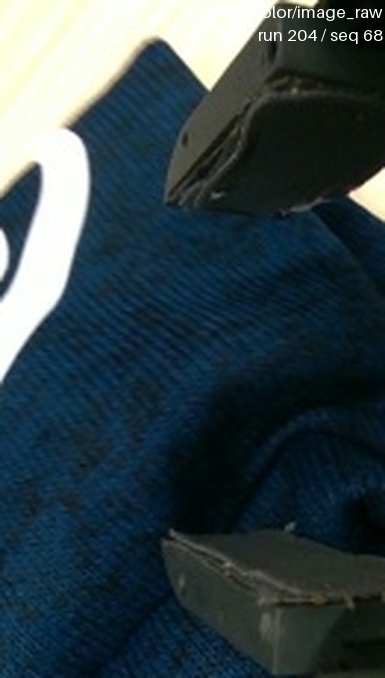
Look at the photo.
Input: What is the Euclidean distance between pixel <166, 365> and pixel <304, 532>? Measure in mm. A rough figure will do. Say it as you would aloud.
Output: forty-five millimetres
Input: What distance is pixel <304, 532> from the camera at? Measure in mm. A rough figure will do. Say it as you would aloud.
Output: ninety-seven millimetres
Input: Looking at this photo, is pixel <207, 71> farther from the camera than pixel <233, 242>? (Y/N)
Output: Y
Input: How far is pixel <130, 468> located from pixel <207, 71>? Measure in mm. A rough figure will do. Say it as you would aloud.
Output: one hundred nineteen millimetres
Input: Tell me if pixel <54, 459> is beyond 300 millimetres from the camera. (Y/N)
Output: N
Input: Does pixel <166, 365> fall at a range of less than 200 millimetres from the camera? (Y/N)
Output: Y
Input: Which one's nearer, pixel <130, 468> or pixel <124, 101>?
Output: pixel <130, 468>
